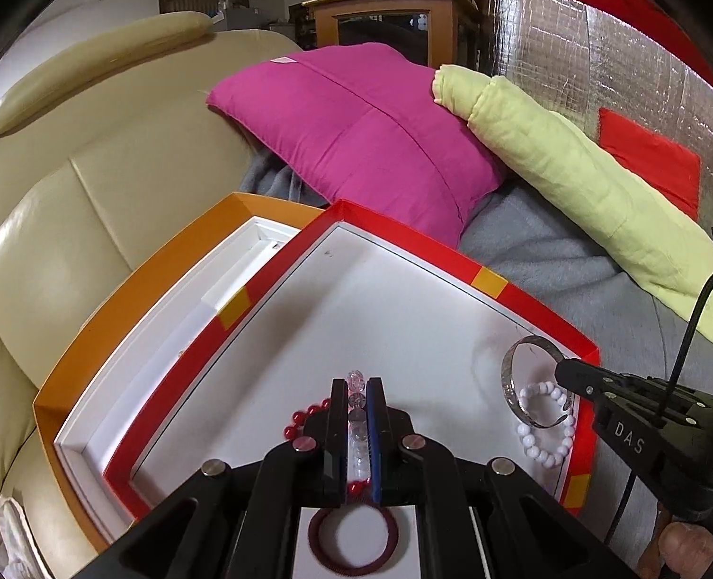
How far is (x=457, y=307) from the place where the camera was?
0.720 ft

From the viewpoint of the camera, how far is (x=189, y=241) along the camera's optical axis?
11.60 inches

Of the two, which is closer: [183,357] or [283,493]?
[283,493]

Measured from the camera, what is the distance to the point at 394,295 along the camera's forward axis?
0.217 meters

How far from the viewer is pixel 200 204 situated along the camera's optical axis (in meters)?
0.335

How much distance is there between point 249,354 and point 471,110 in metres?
0.356

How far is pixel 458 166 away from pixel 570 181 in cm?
14.4

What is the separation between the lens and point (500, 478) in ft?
0.189

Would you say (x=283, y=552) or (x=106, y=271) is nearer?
(x=283, y=552)

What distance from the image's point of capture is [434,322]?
0.680ft

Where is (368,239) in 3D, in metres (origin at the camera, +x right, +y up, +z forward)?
(0.010, 0.043, 0.248)

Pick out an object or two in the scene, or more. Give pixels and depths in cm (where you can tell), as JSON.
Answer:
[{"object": "beige sofa", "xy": [92, 153]}, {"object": "silver bangle", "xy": [513, 371]}, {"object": "dark red hair tie", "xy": [352, 540]}, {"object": "red bead bracelet", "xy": [300, 415]}, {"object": "magenta cushion", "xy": [361, 144], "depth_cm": 28.3}, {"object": "white floor", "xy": [444, 331], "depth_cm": 20.3}]

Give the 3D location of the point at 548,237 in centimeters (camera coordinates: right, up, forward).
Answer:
(27.4, 8.0, 34.6)

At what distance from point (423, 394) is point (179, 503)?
6.03 inches

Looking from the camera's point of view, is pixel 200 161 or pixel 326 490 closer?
pixel 326 490

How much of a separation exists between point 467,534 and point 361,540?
11.2cm

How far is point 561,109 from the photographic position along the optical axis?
60.2 cm

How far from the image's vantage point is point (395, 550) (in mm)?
111
